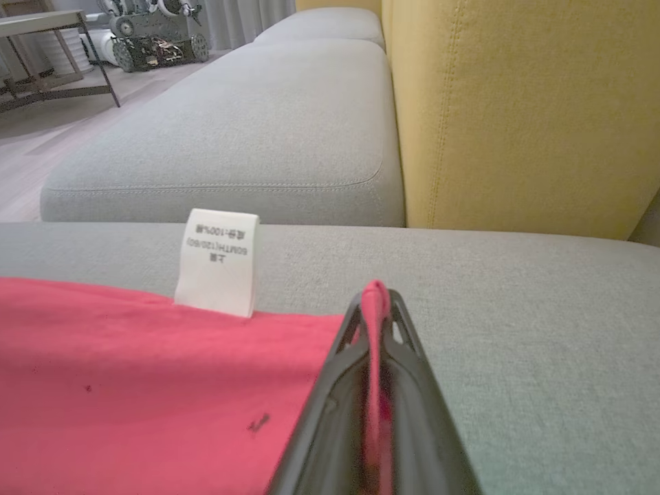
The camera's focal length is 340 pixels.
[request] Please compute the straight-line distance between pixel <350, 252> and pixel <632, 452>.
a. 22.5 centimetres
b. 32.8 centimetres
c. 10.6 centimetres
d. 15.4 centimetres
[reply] a
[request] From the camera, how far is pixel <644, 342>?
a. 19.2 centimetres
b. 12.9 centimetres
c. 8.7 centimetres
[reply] a
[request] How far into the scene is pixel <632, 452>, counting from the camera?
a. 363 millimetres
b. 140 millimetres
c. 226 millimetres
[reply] b
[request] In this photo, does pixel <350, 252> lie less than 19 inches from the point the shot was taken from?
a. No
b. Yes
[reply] b
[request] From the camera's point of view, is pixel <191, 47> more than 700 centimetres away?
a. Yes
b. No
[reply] b
